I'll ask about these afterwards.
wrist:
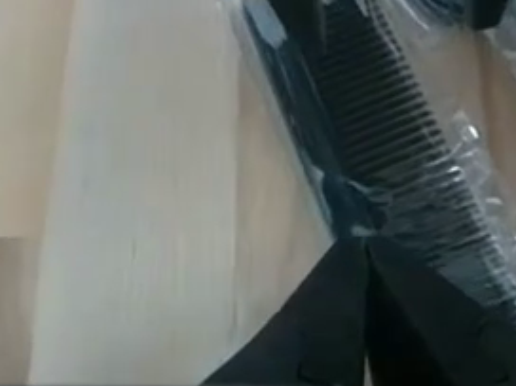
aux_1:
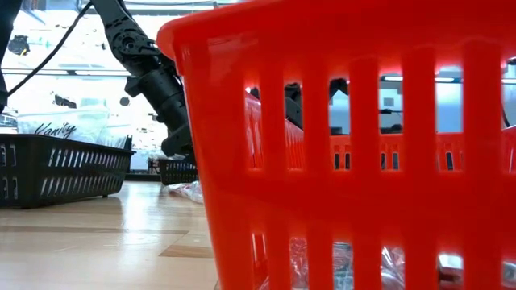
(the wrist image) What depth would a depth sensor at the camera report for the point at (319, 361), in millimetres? 63
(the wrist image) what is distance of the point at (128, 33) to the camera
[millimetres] 151
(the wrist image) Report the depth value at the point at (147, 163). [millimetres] 142
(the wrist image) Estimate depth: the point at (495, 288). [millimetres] 116
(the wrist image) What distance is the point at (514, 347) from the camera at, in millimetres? 65
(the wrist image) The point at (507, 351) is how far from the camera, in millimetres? 64
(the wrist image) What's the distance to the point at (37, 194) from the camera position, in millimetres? 147
